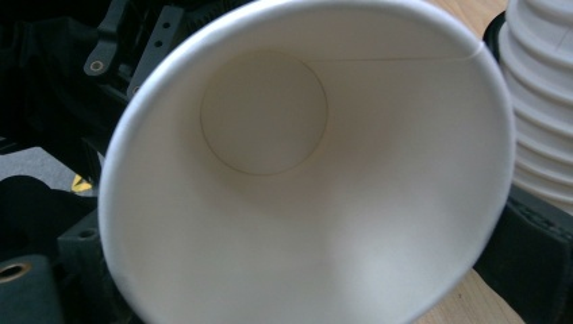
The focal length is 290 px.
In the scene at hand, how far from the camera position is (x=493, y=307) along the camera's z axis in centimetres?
17.2

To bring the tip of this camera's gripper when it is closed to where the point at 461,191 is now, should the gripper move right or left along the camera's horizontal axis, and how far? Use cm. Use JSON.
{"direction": "right", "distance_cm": 3.6}

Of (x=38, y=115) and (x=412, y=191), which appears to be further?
(x=38, y=115)

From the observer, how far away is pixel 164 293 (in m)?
0.066

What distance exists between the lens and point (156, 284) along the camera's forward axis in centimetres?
6.5

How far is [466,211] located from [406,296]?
0.093 feet

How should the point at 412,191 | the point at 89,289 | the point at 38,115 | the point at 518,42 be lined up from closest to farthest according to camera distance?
the point at 89,289
the point at 412,191
the point at 518,42
the point at 38,115

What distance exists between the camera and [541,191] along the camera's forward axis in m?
0.132

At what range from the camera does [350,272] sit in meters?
0.091

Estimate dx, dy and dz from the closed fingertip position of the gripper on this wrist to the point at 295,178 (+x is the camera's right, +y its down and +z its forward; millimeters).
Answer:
(-5, 1, 18)

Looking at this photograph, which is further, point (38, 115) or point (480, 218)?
point (38, 115)

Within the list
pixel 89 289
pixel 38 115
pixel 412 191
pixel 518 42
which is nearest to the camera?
pixel 89 289

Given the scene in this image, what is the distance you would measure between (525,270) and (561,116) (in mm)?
76

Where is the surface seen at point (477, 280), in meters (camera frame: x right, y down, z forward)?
(0.120, 0.074, 0.182)

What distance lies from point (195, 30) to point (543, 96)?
143 mm

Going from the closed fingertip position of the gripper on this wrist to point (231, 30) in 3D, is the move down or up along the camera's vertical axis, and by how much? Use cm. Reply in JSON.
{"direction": "up", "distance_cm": 2.7}

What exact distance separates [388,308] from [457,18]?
1.404ft

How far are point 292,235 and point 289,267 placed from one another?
13 mm

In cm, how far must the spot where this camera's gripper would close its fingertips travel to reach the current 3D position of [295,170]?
2.3

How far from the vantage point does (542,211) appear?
0.064 metres

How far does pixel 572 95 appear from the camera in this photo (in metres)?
0.101

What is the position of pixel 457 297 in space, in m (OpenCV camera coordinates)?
(0.105, 0.084, 0.179)

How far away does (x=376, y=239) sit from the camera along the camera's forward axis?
93mm

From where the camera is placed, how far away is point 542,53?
10.2cm

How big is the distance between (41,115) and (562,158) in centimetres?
42.4

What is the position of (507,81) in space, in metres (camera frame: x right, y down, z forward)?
(0.094, -0.034, 0.123)
